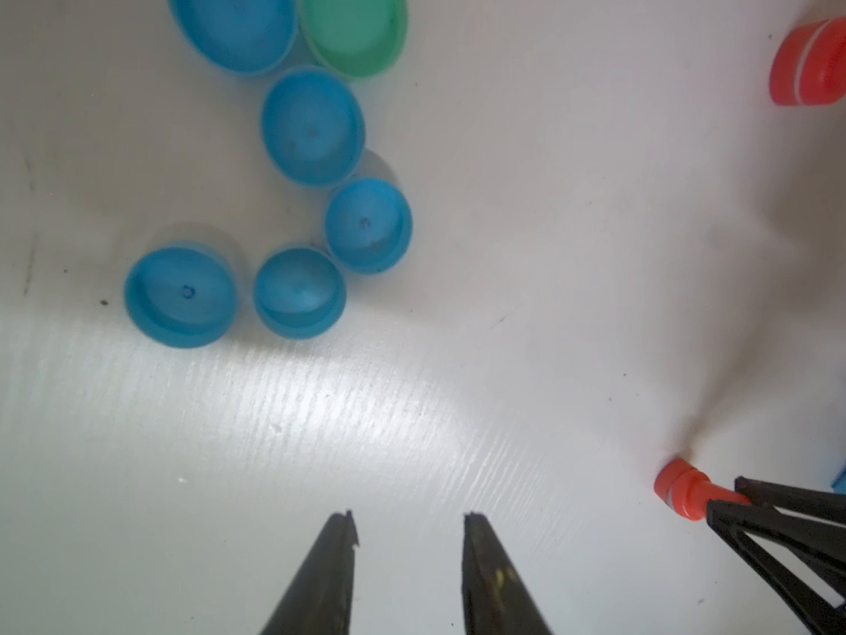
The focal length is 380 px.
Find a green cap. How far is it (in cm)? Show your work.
Pixel: (351, 10)
Edges: (301, 28), (406, 28)
Size in the image = 406 - 301 = 105 px
Real size: about 2.6 cm
Distance = focal length * real size / size in the image = 380 * 2.6 / 105 = 9.4 cm
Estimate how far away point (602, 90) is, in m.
0.126
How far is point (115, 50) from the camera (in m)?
0.084
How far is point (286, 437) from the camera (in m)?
0.132
